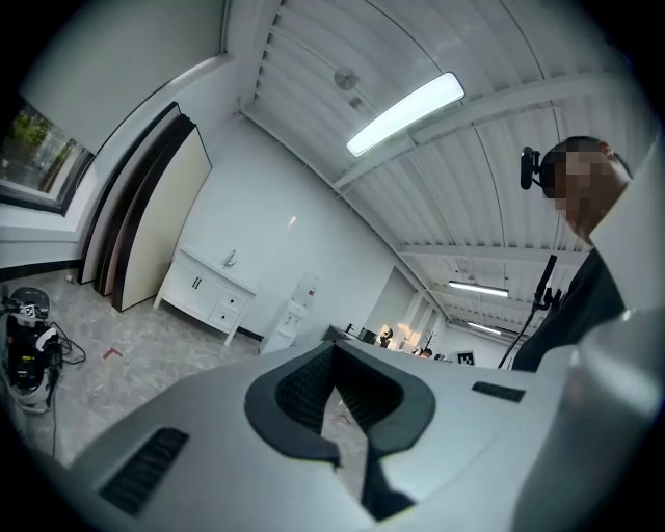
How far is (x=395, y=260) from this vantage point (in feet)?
11.889

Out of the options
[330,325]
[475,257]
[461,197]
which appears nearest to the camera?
[461,197]

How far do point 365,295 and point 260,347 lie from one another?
7.197 ft

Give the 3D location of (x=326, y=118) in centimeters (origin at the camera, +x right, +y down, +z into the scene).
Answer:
(-8.3, -185.1, 156.7)

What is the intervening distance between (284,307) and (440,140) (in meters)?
2.813

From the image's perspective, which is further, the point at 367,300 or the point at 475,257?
the point at 367,300

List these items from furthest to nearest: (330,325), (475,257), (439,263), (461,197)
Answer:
(439,263) → (330,325) → (475,257) → (461,197)

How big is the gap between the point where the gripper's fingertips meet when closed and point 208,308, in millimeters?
2063

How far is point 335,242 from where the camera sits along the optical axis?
109.69 inches

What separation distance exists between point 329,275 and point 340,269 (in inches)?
9.46

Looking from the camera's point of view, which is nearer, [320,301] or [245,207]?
[245,207]

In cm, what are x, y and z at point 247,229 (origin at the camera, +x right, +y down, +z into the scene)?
(-123.4, -50.9, 207.4)

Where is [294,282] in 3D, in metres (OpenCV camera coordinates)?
(-0.625, 0.288, 2.475)

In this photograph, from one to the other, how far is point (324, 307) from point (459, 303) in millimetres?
4388

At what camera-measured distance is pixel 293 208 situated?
7.797ft

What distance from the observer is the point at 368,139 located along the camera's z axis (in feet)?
4.104

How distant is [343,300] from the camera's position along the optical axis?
9.729ft

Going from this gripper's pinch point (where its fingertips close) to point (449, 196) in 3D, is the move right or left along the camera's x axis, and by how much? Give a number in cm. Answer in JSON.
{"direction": "right", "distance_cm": 149.5}

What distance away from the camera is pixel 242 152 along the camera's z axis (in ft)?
6.210

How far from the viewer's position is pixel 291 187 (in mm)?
2329

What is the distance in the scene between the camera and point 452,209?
70.69 inches

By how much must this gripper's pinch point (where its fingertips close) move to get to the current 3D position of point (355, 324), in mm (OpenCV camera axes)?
(469, 1228, 3062)

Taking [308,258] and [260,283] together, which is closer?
[260,283]

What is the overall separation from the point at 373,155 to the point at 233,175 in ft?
6.432

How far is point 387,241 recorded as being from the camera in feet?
10.371

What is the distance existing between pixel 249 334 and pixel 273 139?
10.391 feet

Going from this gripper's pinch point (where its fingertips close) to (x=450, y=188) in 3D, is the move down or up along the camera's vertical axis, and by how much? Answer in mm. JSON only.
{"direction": "up", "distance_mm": 988}
